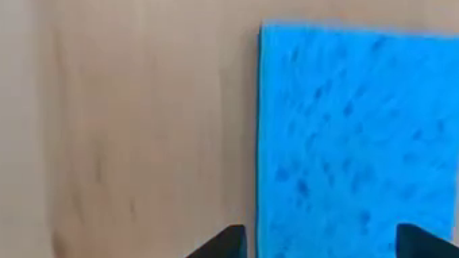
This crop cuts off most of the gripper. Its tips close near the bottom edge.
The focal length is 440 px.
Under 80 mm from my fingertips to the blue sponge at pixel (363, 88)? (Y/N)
Y.
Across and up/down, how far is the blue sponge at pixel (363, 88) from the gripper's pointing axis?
Right by 13 mm, up by 35 mm.
